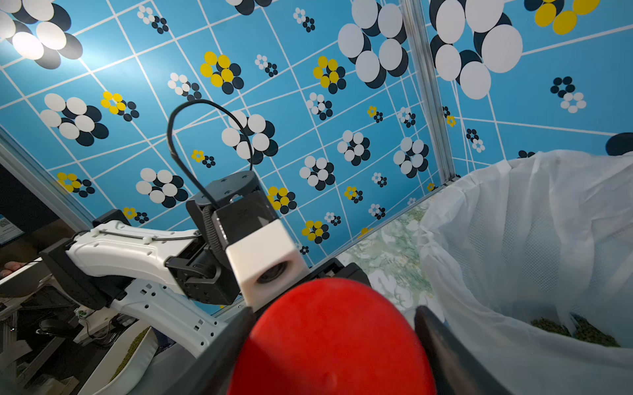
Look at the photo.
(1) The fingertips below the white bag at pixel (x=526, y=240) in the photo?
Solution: yes
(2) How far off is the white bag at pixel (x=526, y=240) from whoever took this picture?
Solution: 32.7 cm
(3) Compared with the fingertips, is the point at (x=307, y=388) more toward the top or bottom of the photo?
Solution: bottom
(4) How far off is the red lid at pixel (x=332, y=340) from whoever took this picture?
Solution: 7.1 cm
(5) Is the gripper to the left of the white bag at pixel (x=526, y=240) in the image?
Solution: yes
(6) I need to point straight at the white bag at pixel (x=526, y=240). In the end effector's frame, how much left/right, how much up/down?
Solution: right 29.0 cm, down 11.7 cm
